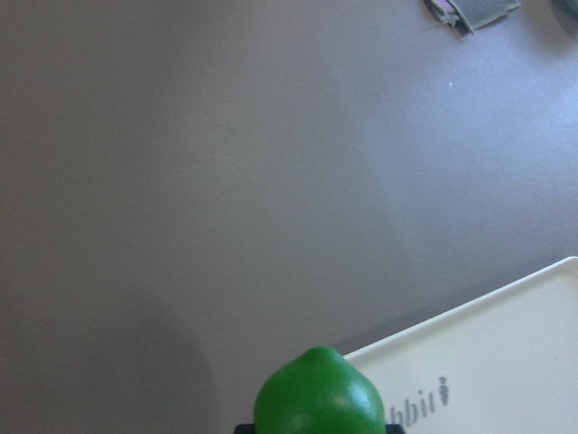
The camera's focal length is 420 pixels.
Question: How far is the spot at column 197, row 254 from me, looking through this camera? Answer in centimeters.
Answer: 23.7 cm

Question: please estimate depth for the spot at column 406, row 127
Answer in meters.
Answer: 0.342 m

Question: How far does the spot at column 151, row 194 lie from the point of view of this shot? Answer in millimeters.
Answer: 238 mm

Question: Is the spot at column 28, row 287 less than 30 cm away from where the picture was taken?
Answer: Yep

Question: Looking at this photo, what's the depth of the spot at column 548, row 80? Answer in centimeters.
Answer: 45.9 cm

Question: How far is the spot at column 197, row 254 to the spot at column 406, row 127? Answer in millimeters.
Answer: 205 mm

